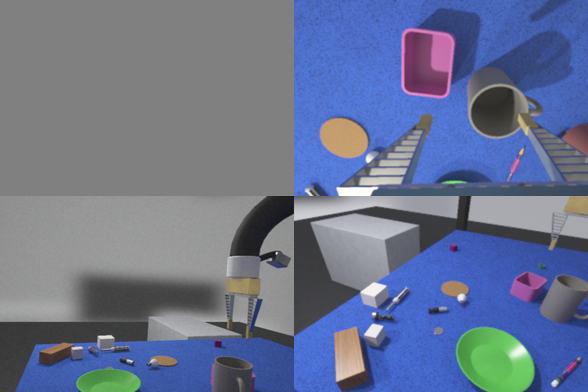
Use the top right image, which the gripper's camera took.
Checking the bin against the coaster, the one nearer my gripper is the bin.
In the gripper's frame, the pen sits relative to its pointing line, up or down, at 19.4 centimeters down.
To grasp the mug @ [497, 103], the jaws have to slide right.
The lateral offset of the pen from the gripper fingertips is 9.3 centimeters to the right.
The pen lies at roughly 39.2 centimeters from the camera.
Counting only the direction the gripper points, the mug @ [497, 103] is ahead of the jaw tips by 15.7 centimeters.
